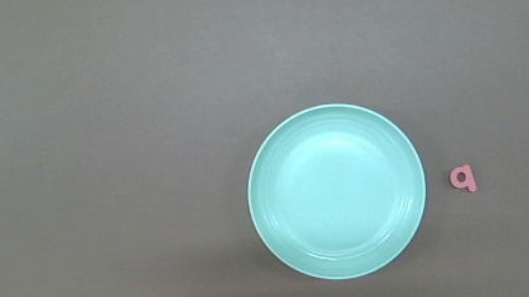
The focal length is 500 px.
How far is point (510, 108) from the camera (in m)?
0.551
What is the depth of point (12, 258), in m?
0.607
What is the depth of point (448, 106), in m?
0.555
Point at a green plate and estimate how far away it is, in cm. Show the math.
Position in the image: (338, 189)
Edges: (249, 191), (425, 191)
Size in pixels = 425 - 249 = 176 px
Real size ~ 19.5 cm
Distance = focal length * real size / size in pixels = 500 * 19.5 / 176 = 55.4 cm
